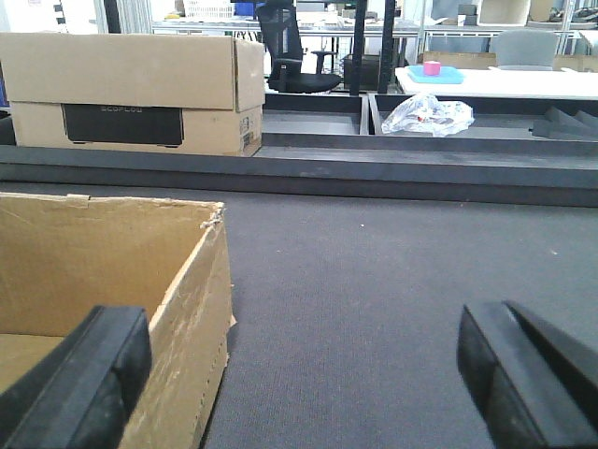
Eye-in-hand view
### Tell me the distance from the camera to the plastic bag located at (429, 113). Use inches.
62.2 inches

### What distance is the labelled carton located at (131, 90) from the camera at? Use inches.
34.3 inches

### What's the distance from my viewpoint to point (291, 336)? Use inches.
22.0 inches

### Please report the distance between the lens and point (419, 81). Use inches.
81.5 inches

### Is point (548, 409) more remote from the camera than the open brown box located at (93, 262)? Reply YES or NO.
NO

